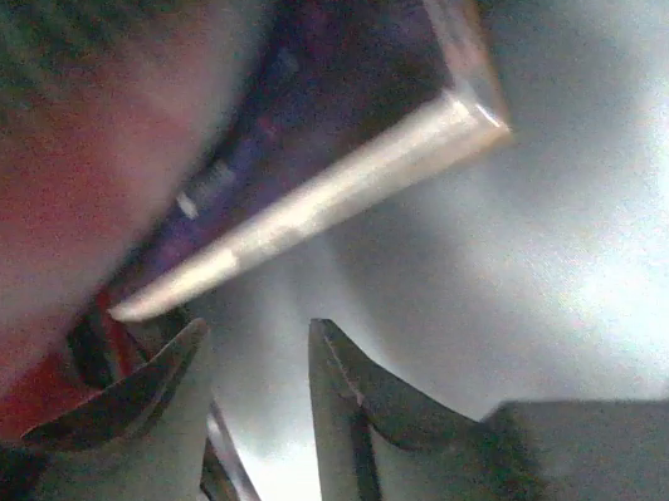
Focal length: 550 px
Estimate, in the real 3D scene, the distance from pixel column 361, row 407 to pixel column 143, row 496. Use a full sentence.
The estimated distance from pixel column 143, row 496 to pixel column 361, row 407 is 3.4 centimetres.
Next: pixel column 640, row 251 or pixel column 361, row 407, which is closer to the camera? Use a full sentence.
The nearer to the camera, of pixel column 640, row 251 and pixel column 361, row 407, is pixel column 361, row 407.
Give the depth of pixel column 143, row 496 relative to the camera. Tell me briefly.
Pixel column 143, row 496 is at a depth of 6.9 centimetres.
